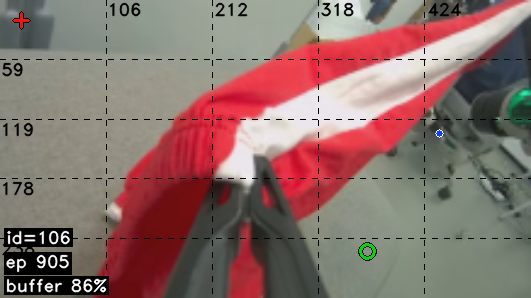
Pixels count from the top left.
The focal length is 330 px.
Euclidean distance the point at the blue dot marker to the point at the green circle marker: 59.3 in
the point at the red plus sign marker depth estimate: 21.0 in
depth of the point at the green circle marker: 19.9 in
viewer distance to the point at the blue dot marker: 70.6 in
